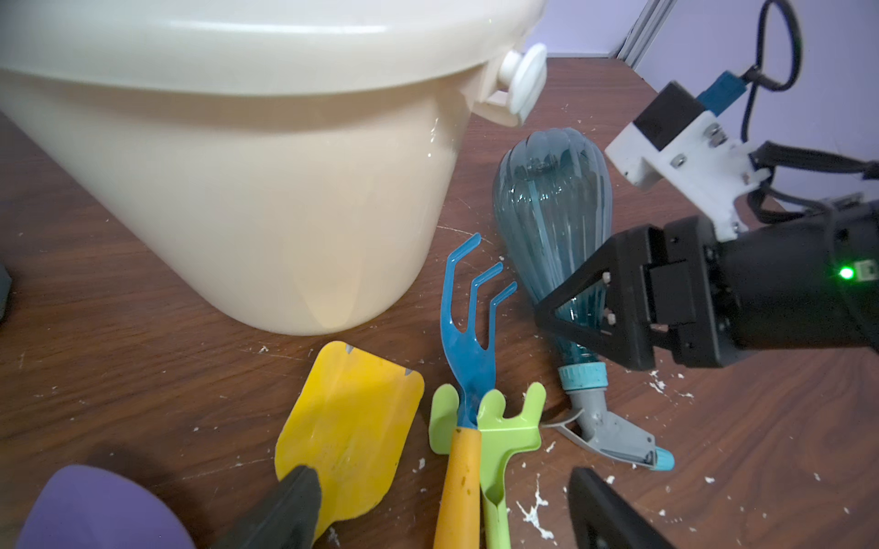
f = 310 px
- In a horizontally flipped copy of this photo, which side of the lime-green rake seen at 504,428 would the yellow trowel seen at 352,428 be on: left or right?
- Right
- Which of the two gets the larger horizontal pixel coordinate, the lime-green rake seen at 504,428 or the yellow trowel seen at 352,428?
- The lime-green rake
- With y measured upward from the image's bottom edge, which of the blue rake seen at 468,333 or the yellow trowel seen at 352,428 comes first when sorting by y descending?
- The blue rake
